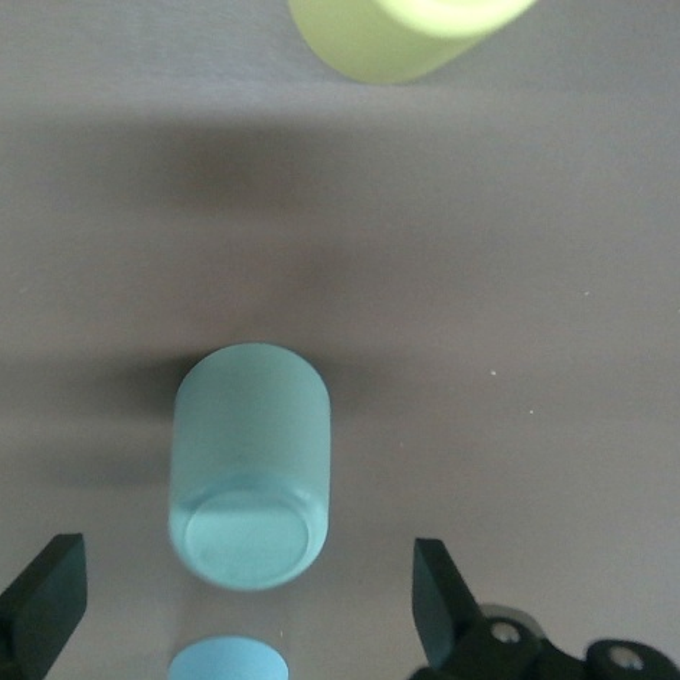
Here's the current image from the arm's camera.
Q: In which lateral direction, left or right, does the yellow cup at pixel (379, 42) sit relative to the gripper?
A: Right, I think.
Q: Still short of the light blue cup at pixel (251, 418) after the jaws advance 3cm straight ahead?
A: Yep
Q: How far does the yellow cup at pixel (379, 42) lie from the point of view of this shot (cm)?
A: It's about 16cm away.
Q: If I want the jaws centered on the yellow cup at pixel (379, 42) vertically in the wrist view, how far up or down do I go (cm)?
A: You need 15cm up.
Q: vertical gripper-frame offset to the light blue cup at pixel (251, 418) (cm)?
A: You need 3cm up.
